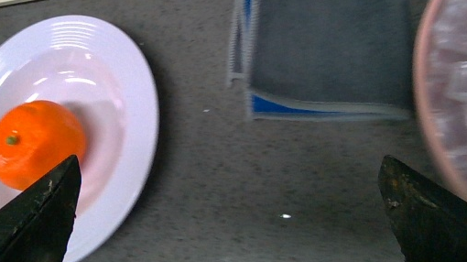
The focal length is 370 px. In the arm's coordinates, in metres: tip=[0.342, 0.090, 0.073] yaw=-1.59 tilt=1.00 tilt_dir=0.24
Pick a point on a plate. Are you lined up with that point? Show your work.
Plate: at (77, 62)
Going straight down, the gripper lands at: (296, 216)
Offset right in the picture: about -0.187 m
Offset up in the picture: about 0.138 m
Picture right, in the arm's axes = (cos(yaw), sin(yaw)) = (cos(-1.59), sin(-1.59)) = (-0.019, -1.000)
Picture up, in the arm's axes = (-sin(yaw), cos(yaw)) = (1.000, -0.019)
Move = offset right * picture right + offset up * picture up = -0.187 * (-0.019, -1.000) + 0.138 * (1.000, -0.019) = (0.142, 0.184) m
New position = tip + move = (0.342, 0.090) + (0.142, 0.184) = (0.484, 0.274) m
Distance to move = sqrt(0.142^2 + 0.184^2) = 0.232 m
Lined up (within 0.02 m)? 0.232 >= 0.02, so no
